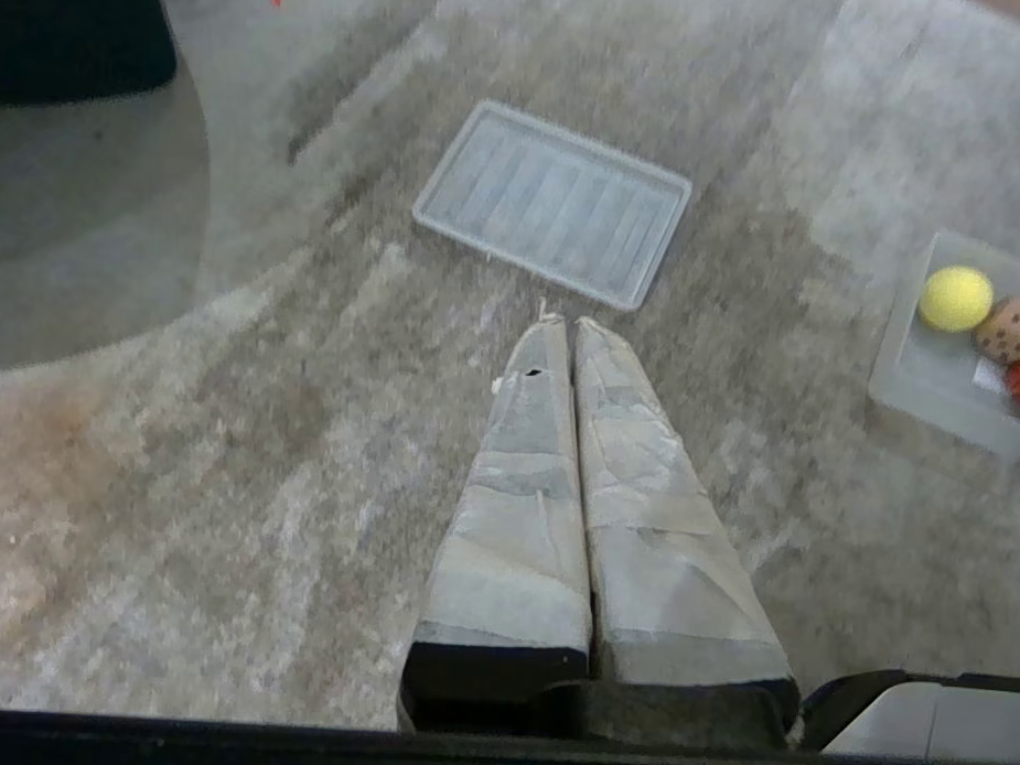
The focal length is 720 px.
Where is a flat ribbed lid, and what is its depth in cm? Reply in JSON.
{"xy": [553, 204], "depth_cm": 80.0}
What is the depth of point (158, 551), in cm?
65.7
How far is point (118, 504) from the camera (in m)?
0.671
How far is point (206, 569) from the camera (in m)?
0.652
